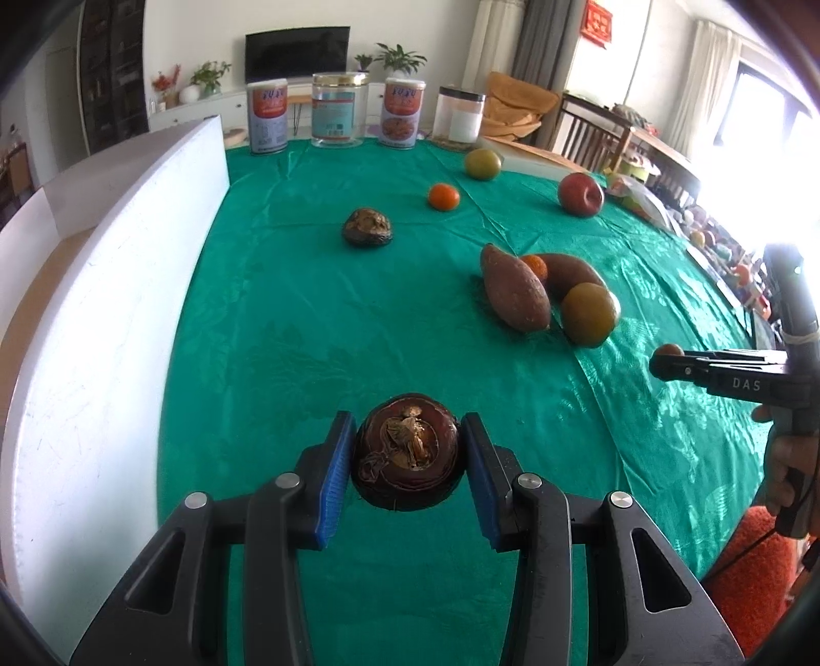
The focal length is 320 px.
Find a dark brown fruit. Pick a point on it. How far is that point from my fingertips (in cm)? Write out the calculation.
Where the fingertips would meet: at (405, 421), depth ≈ 13.1 cm
Dark brown fruit: at (408, 456), depth ≈ 10.2 cm
Ahead = object depth − fingertip depth = 10.2 − 13.1 = -2.9 cm
Right of the fingertips ≈ 0.1 cm
Down from the fingertips ≈ 0.5 cm
Total distance = √(ahead² + right² + down²) = √((-2.9)² + 0.1² + 0.5²) = 2.9 cm
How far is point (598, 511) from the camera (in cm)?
6.7
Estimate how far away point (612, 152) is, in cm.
148.8
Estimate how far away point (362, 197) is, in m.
0.320
